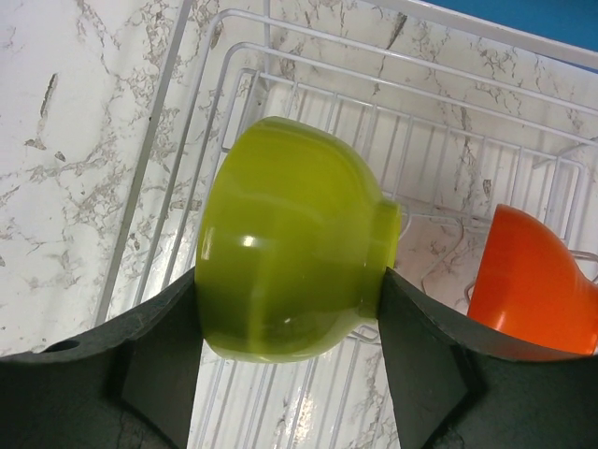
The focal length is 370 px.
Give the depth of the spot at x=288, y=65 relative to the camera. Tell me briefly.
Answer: The depth is 29.3 cm.
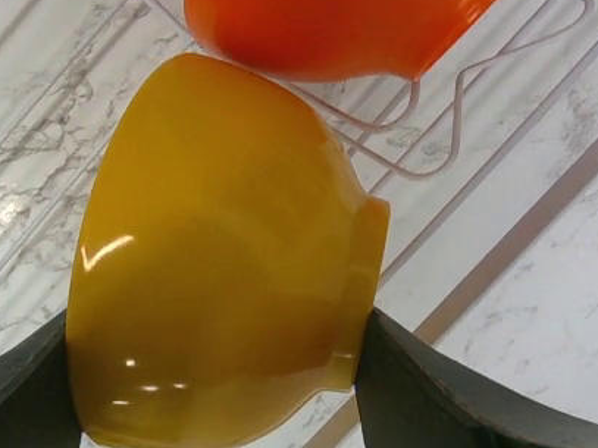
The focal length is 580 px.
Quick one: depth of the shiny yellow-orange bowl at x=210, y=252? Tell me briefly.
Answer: The shiny yellow-orange bowl at x=210, y=252 sits about 11.3 cm away.
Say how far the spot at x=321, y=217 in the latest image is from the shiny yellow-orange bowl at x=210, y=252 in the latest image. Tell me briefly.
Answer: roughly 2.6 cm
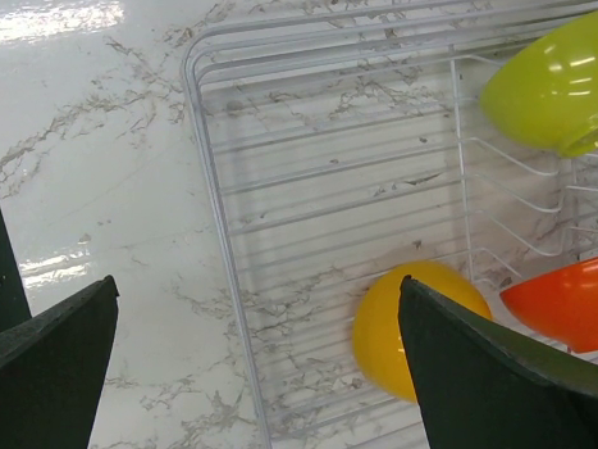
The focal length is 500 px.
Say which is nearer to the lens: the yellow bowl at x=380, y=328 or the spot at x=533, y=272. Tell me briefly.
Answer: the yellow bowl at x=380, y=328
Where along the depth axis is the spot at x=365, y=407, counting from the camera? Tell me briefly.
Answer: Approximately 43.1 cm.
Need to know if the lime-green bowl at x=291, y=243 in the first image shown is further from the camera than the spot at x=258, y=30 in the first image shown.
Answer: no
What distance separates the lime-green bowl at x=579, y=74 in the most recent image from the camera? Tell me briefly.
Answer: The depth is 31.4 cm.
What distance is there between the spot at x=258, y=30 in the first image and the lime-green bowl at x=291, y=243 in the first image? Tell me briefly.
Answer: They're about 24.0 cm apart.
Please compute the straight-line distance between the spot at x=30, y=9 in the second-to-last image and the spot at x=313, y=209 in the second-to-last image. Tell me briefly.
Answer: It's about 15.5 cm.
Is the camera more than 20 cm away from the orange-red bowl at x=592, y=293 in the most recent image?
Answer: yes
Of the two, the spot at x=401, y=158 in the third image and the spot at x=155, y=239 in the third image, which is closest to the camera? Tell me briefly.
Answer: The spot at x=155, y=239 in the third image is nearer.
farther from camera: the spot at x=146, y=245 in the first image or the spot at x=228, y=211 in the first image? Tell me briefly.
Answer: The spot at x=146, y=245 in the first image is deeper.
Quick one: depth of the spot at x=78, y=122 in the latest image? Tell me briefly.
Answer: The depth is 32.3 cm.
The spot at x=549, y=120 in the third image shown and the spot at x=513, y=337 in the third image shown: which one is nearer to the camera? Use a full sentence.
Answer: The spot at x=513, y=337 in the third image shown is nearer.
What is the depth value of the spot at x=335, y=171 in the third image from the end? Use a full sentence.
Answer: The camera is 13.3 cm from the spot at x=335, y=171 in the third image from the end.
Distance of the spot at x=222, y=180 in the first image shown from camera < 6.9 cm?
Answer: no
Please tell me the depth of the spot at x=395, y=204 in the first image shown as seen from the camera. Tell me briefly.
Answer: Roughly 14.2 cm.
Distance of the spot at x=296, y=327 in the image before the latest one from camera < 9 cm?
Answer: no
